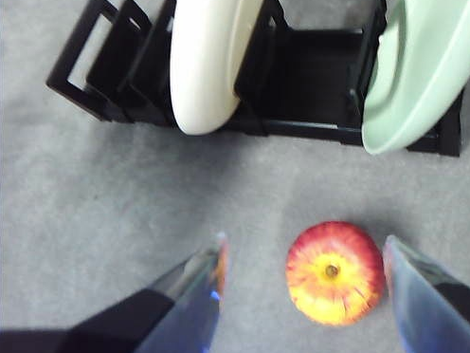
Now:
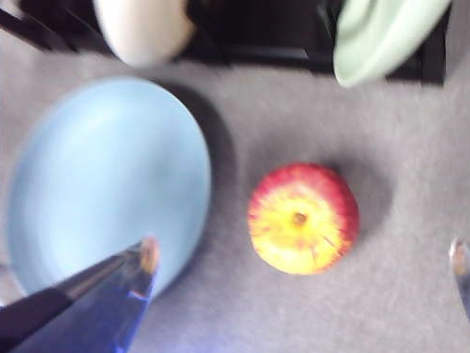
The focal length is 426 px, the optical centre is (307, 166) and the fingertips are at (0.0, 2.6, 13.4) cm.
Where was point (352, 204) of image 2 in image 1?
[379, 259]
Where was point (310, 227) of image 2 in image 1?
[342, 279]
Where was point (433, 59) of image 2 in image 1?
[449, 133]
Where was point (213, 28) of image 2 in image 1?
[256, 104]
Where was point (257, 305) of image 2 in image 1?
out of view
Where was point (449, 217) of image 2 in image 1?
[469, 276]
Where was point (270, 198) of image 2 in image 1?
[306, 251]
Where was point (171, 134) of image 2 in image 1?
[213, 195]
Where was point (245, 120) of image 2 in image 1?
[280, 183]
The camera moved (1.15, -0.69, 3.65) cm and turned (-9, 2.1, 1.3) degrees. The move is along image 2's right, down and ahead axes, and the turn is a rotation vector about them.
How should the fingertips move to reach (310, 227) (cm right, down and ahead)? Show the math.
Same point in image 1: (342, 279)
Lens distortion: small
Without the rotation = (342, 279) rotated by (9, -2.1, -1.3) degrees = (327, 209)
Parallax in y = 209 − 227 = -18 px
Pixels from centre = 209 − 166 = 43 px
Depth = (focal length × move down − pixels from centre × move ahead) ÷ parallax = (426 × (-0.69) − 43 × 3.65) ÷ (-18) = (-293.94 − 156.95) ÷ (-18) = -450.89 ÷ (-18) = 25.0 cm
Right of the camera = (x − centre x) × depth ÷ focal length = (310 − 307) × 25.0 ÷ 426 = 0.2 cm
Down from the camera = (y − centre y) × depth ÷ focal length = (227 − 166) × 25.0 ÷ 426 = 3.6 cm
From the fingertips = (right, down, depth) − fingertips = (0.2, 3.6, 25.0) − (0.0, 2.6, 13.4) = (0.2, 1.0, 11.6) cm
Is that point where the fingertips would close? no
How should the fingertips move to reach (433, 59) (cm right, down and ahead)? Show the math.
Same point in image 1: (449, 133)
Lens distortion: small
Without the rotation = (449, 133) rotated by (9, -2.1, -1.3) degrees = (434, 62)
Parallax in y = 62 − 59 = 3 px, too small to triangulate
Estimated depth ≈ 27.9 cm
Right of the camera = (x − centre x) × depth ÷ focal length = (433 − 307) × 27.9 ÷ 426 = 8.3 cm
Down from the camera = (y − centre y) × depth ÷ focal length = (59 − 166) × 27.9 ÷ 426 = -7.0 cm
From the fingertips = (right, down, depth) − fingertips = (8.3, -7.0, 27.9) − (0.0, 2.6, 13.4) = (8.3, -9.6, 14.5) cm
Is that point where the fingertips would close? no
